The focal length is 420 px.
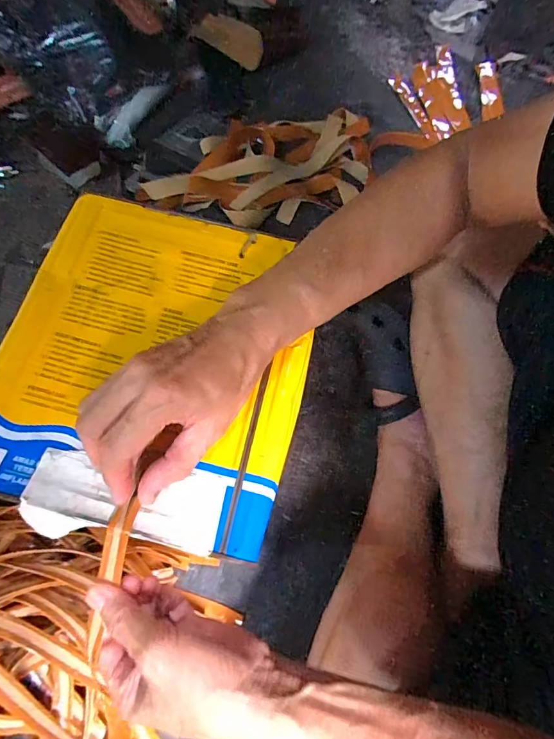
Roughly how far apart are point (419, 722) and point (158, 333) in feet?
0.98

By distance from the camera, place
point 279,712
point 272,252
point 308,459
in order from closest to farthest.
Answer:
1. point 279,712
2. point 272,252
3. point 308,459

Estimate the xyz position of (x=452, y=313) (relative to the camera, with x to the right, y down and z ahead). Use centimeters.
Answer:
(18.1, -6.0, 44.4)

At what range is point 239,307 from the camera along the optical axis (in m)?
0.29

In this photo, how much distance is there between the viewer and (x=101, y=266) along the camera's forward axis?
0.34 m

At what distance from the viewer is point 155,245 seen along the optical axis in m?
0.35

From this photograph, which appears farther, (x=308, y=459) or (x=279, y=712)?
(x=308, y=459)

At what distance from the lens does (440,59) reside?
78.7 cm

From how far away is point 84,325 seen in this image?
32.5cm

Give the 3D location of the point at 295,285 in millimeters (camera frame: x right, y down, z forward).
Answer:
(13, -61, 296)

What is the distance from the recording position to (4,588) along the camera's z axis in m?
0.37

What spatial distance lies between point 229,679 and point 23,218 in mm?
729

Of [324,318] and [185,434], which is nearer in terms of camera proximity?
[185,434]

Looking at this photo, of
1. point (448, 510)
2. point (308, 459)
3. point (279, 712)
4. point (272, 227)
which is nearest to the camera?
point (279, 712)

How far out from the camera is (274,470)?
0.30 m

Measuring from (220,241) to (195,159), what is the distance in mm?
448

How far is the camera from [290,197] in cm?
62.4

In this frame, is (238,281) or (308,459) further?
(308,459)

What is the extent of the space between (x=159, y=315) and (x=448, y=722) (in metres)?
0.32

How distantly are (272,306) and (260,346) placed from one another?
1.22 inches

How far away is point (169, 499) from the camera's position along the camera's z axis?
28.5 centimetres

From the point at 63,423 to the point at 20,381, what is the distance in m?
0.05

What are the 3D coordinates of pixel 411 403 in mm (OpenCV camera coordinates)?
(156, 38, 505)
